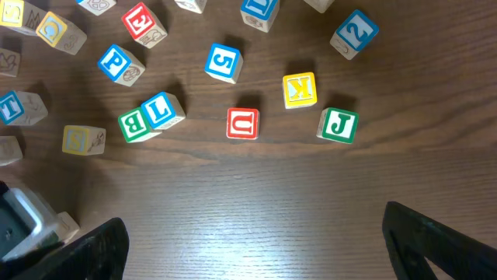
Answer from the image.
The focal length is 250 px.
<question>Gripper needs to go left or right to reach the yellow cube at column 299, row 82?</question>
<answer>right</answer>
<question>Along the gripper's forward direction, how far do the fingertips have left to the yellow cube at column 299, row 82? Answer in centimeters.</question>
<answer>17.3</answer>
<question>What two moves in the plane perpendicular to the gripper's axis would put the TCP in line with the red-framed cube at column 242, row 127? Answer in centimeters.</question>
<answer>left 0.4; down 2.4</answer>
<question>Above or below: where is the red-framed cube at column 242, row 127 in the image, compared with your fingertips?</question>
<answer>above</answer>
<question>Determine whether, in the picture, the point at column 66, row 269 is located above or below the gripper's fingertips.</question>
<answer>below</answer>
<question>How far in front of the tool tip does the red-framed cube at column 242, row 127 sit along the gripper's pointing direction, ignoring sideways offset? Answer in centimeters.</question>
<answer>16.2</answer>
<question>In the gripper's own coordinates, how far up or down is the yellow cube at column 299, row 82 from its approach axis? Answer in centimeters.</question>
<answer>up 1.9</answer>
